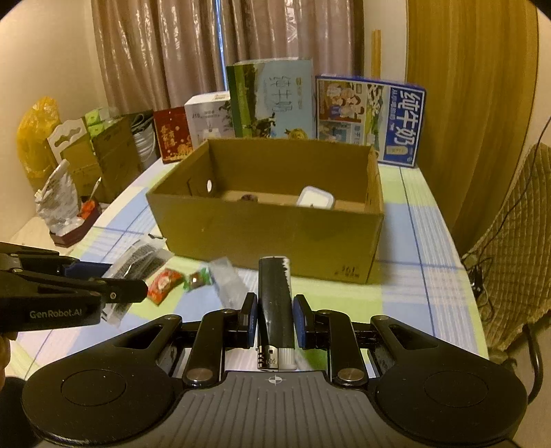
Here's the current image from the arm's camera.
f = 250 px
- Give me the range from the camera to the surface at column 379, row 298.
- About 34.9 cm from the camera.
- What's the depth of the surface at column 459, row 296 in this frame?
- 32.7 cm from the camera.
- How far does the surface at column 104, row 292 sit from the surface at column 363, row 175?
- It's about 46.1 cm.
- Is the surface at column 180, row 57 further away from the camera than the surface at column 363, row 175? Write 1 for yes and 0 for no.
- 1
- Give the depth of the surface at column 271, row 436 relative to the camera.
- About 3.9 cm.
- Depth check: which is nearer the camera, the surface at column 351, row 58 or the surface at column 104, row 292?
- Going with the surface at column 104, row 292.
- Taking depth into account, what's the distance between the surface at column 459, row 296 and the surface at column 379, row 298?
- Estimated: 14.3 cm.
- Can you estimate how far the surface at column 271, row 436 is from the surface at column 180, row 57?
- Just about 181.4 cm.
